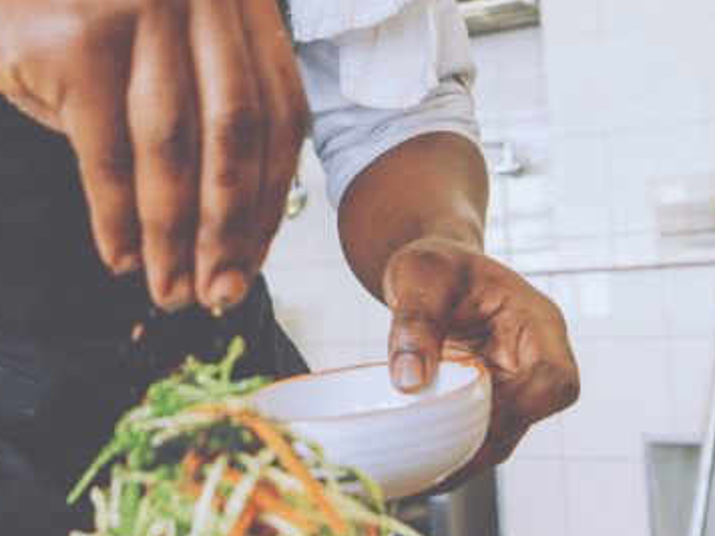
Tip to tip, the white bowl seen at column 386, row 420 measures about 13 cm.
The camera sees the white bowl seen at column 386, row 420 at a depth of 94 cm.
